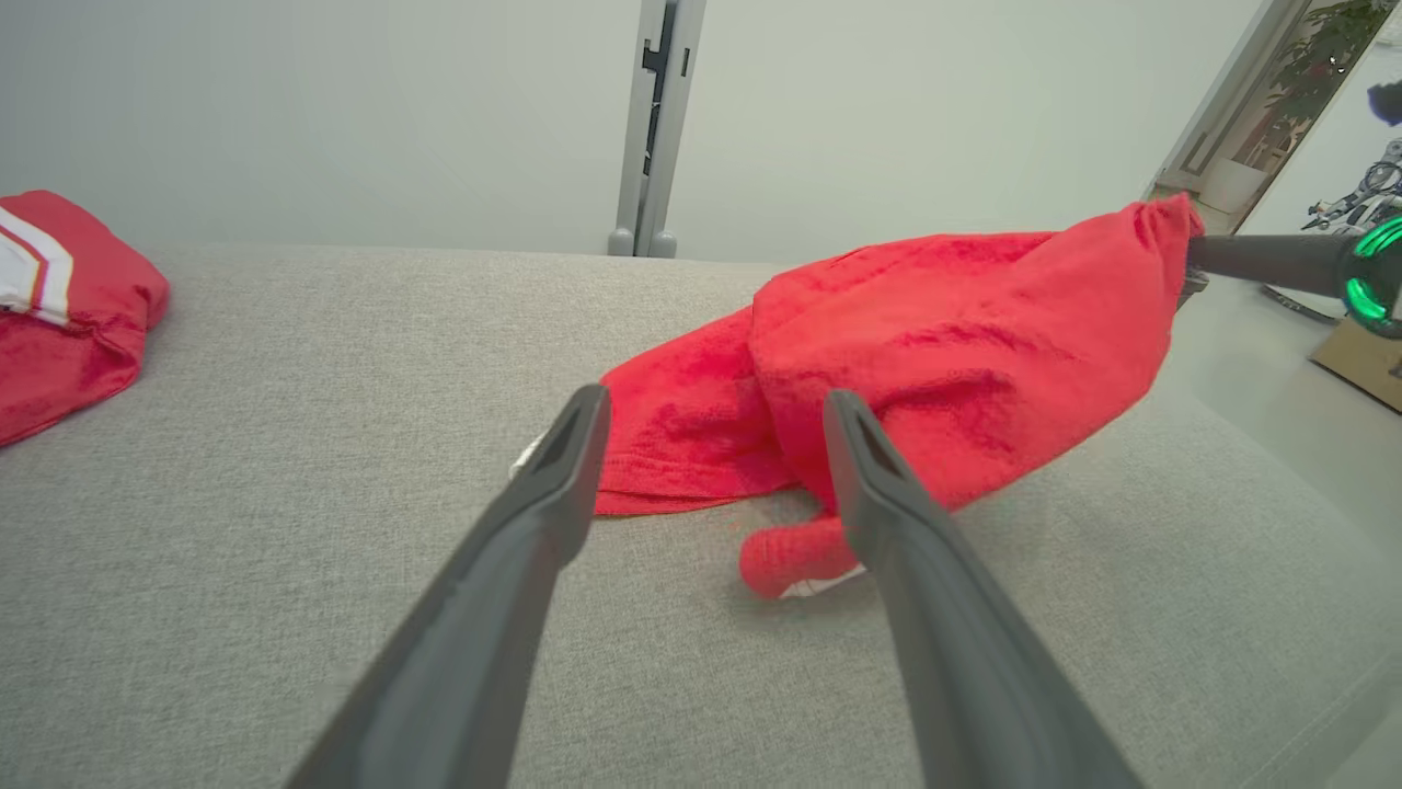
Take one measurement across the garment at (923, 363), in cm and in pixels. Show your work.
Actual size ≈ 29.9 cm
Edge pixels: (653, 512), (1194, 214)
Apparent size = √((1194 - 653)² + (512 - 214)²) = 618 px
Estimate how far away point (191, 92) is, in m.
0.563
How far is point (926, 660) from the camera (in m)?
0.064
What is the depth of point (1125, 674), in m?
0.253
